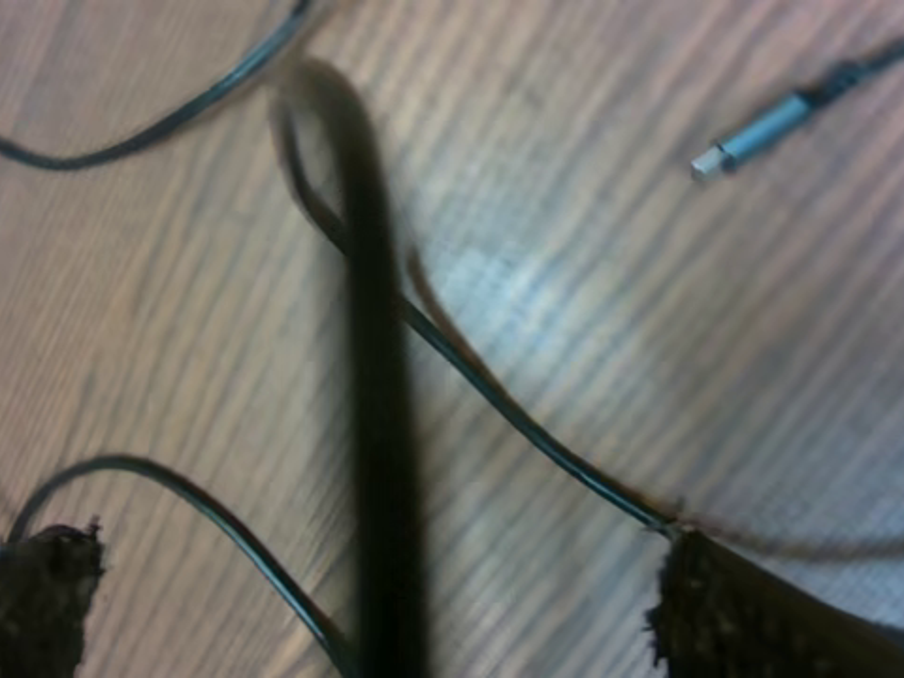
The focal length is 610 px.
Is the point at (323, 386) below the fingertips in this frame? no
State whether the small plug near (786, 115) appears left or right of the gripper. right
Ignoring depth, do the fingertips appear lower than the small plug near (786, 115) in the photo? yes
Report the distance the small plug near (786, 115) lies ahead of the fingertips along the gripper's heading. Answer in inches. 3.8
